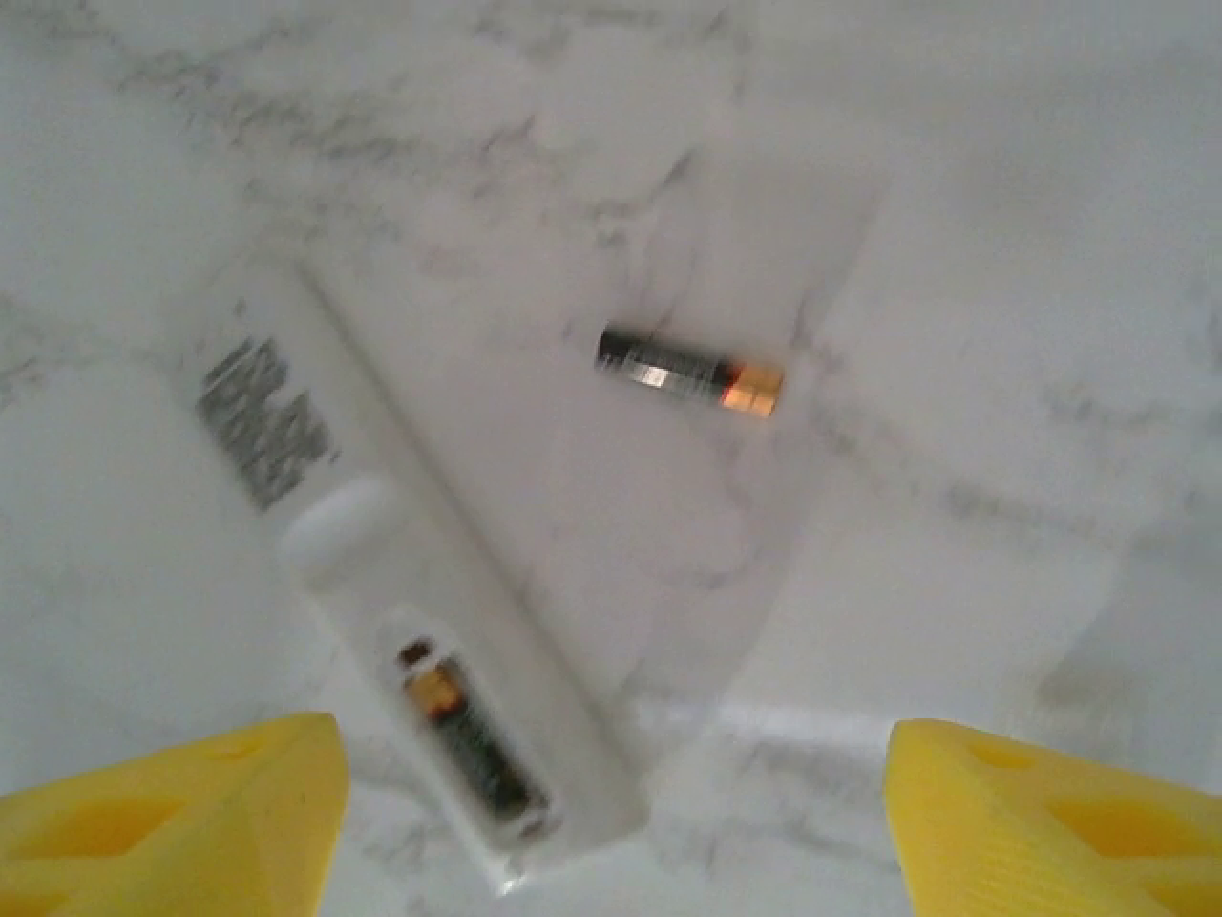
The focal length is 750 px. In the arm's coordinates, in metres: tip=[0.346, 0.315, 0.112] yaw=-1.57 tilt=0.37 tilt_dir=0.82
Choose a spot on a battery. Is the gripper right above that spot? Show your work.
Battery: pixel (680, 371)
Where the gripper would land: (725, 542)
Gap right in the picture ~ -0.010 m
Gap up in the picture ~ 0.042 m
Picture right, in the arm's axes = (cos(yaw), sin(yaw)) = (cos(-1.57), sin(-1.57)) = (0.001, -1.000)
Picture up, in the arm's axes = (-sin(yaw), cos(yaw)) = (1.000, 0.001)
Move = gap right * picture right + gap up * picture up = -0.010 * (0.001, -1.000) + 0.042 * (1.000, 0.001) = (0.042, 0.010) m
Goal = tip + move = (0.346, 0.315) + (0.042, 0.010) = (0.388, 0.325) m
Length of the move = sqrt(0.042**2 + 0.010**2) = 0.043 m
Lined up (within 0.02 m)? 0.043 >= 0.02, so no
